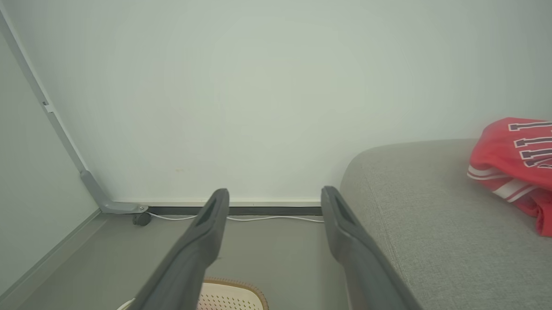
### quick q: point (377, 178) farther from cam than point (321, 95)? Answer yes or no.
no

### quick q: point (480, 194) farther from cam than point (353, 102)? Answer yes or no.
no

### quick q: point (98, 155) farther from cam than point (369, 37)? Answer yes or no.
yes

